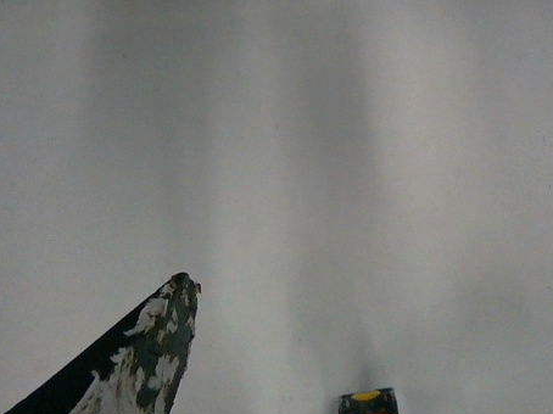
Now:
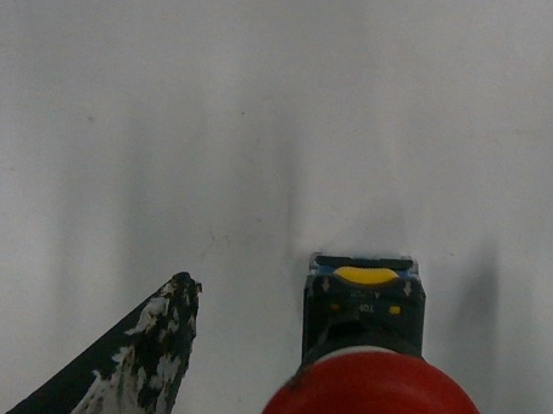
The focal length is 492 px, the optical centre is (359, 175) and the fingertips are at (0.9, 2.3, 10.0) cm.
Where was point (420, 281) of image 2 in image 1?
[396, 397]
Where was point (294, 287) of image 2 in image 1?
out of view
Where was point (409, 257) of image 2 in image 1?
[391, 387]
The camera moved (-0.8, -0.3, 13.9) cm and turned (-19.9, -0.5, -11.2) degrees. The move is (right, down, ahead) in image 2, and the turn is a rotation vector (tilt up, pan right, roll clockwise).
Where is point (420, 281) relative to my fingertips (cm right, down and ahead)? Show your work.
In image 1: (396, 397)
Lens distortion: small
Without the rotation = (396, 397) rotated by (19.9, 0.5, 11.2) degrees = (373, 217)
Shift in y = 217 - 281 = -64 px
Pixels from centre = 217 - 175 = 42 px
Depth = (focal length * move down - pixels from centre * move ahead) / shift = (492 * (-0.3) - 42 * 13.9) / (-64) = (-147.6 - 583.8) / (-64) = -731.4 / (-64) = 11.4 cm
Right of the camera = (x - centre x) * depth / focal length = (420 - 359) * 11.4 / 492 = 1.4 cm
Down from the camera = (y - centre y) * depth / focal length = (281 - 175) * 11.4 / 492 = 2.5 cm
Offset = (right, down, depth) - fingertips = (1.4, 2.5, 11.4) - (0.9, 2.3, 10.0) = (0.5, 0.2, 1.4) cm
Would closing now pinch that exact spot? maybe
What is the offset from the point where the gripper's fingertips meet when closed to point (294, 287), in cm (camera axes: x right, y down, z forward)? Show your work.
In image 1: out of view, so can't triangulate
Estimated depth: about 13.8 cm
Right of the camera = (x - centre x) * depth / focal length = (294 - 359) * 13.8 / 492 = -1.8 cm
Down from the camera = (y - centre y) * depth / focal length = (287 - 175) * 13.8 / 492 = 3.1 cm
Offset = (right, down, depth) - fingertips = (-1.8, 3.1, 13.8) - (0.9, 2.3, 10.0) = (-2.7, 0.8, 3.8) cm
Would closing now pinch that exact spot? no
